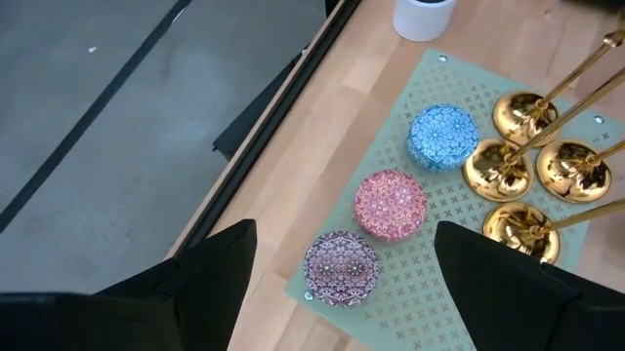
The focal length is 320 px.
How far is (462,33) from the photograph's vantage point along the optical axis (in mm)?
552

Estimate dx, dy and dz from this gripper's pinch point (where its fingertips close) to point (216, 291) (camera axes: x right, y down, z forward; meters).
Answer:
(-0.034, 0.008, -0.034)

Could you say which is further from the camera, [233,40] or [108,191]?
[233,40]

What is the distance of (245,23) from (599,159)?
177.8 centimetres

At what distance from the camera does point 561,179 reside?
31.0 centimetres

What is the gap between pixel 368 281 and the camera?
0.26 metres

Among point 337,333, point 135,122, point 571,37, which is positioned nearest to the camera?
point 337,333

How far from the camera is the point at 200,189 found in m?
1.42

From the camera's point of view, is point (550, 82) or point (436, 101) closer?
point (436, 101)

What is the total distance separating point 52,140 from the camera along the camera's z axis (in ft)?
5.08

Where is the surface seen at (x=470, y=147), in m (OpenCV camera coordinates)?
(0.145, -0.029, 0.294)

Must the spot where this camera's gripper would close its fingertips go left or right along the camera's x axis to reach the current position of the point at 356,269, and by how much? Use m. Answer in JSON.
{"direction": "right", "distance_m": 0.024}

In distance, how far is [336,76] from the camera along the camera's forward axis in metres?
0.54

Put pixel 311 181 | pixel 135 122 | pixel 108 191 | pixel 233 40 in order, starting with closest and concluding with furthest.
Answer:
1. pixel 311 181
2. pixel 108 191
3. pixel 135 122
4. pixel 233 40

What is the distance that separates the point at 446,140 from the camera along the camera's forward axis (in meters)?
0.29

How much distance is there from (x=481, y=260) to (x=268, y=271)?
0.39 m

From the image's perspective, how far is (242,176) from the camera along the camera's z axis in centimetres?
47.8

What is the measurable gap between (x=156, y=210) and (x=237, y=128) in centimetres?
72.9

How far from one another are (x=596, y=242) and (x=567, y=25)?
37.5 centimetres

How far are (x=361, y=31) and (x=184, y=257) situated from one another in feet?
1.89

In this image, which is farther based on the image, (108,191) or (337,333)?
(108,191)

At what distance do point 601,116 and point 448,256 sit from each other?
0.37 meters

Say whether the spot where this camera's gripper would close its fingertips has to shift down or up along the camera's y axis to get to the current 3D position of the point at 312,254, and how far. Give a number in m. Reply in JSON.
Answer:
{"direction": "down", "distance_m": 0.046}

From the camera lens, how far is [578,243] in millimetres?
296

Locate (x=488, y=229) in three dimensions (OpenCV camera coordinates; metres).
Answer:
(0.166, 0.049, 0.300)

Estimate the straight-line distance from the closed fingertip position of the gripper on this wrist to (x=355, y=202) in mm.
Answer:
174

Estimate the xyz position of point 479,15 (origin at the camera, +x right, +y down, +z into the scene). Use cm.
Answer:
(29.6, -29.5, 56.3)
